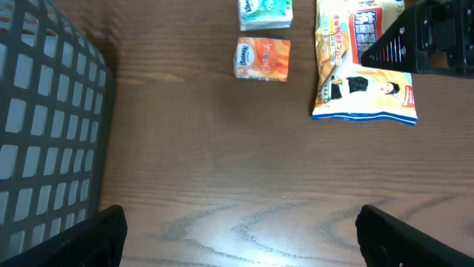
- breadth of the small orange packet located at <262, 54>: 2.8 in.
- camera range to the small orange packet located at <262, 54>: 12.9 in.
